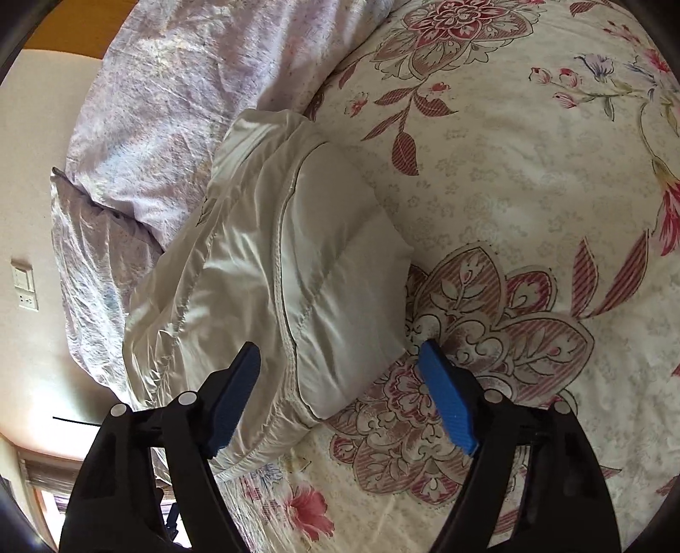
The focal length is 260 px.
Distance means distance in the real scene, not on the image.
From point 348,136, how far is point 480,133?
10.6 centimetres

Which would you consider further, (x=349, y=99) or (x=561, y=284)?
(x=349, y=99)

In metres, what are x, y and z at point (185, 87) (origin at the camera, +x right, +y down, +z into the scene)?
(-0.163, -0.199, 0.187)

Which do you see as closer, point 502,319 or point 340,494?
point 502,319

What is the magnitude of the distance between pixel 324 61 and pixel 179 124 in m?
0.169

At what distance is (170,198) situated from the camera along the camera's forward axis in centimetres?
27.3

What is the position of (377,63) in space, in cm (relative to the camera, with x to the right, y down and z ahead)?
(3.6, -19.7, 18.2)

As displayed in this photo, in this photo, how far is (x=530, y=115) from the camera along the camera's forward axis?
9.3 cm

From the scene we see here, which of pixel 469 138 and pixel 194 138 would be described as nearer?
pixel 469 138

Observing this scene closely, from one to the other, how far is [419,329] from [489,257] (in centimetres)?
4.8

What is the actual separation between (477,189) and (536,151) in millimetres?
40

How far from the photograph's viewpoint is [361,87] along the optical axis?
7.39 inches

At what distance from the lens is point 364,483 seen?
120 mm

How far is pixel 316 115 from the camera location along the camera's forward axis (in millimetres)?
226

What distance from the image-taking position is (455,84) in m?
0.127

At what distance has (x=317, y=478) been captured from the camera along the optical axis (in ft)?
0.467

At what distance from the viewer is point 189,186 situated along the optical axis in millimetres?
270
